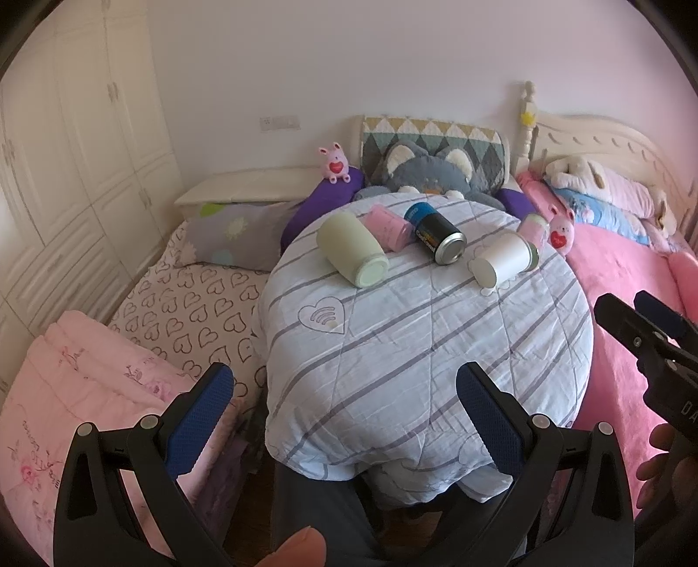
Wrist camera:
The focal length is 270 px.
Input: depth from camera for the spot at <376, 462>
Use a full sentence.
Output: Relative to the camera, the spot at <376, 462> sits at a depth of 30.5 centimetres.
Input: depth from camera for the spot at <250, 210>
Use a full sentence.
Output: Relative to the camera, the spot at <250, 210> sits at a depth of 114.9 centimetres.
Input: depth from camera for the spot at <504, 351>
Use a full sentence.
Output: Relative to the camera, the spot at <504, 351> sits at a depth of 29.1 centimetres.
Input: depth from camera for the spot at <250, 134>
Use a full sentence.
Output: Relative to the camera, the spot at <250, 134> sits at a depth of 136.8 centimetres.
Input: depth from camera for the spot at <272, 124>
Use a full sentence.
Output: Relative to the camera, the spot at <272, 124> sits at a depth of 129.6 centimetres.
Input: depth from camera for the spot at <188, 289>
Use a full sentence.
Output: Relative to the camera, the spot at <188, 289> sits at a depth of 104.9 centimetres.
